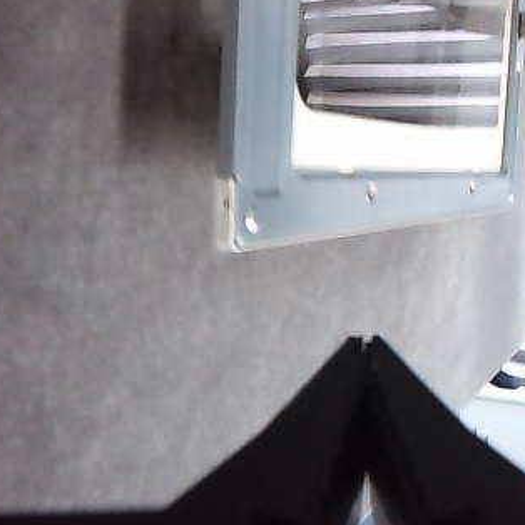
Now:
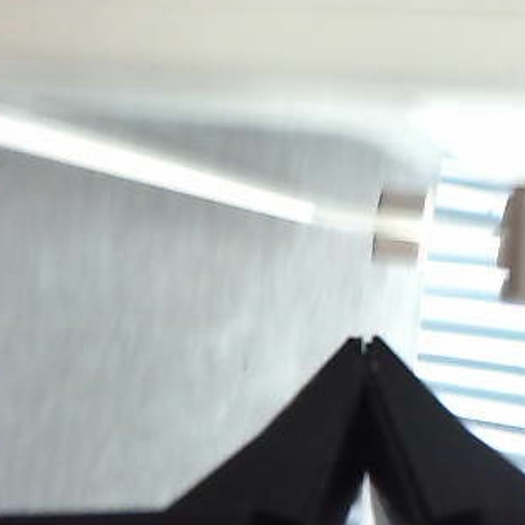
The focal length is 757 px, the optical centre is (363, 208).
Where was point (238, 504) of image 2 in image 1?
on the gripper
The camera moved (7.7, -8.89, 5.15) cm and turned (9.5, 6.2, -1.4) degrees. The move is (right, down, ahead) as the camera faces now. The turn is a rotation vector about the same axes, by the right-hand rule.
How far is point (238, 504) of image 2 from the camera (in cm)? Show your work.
Same point in image 1: it moves with the camera, so can't triangulate
Depth ≈ 7.9 cm
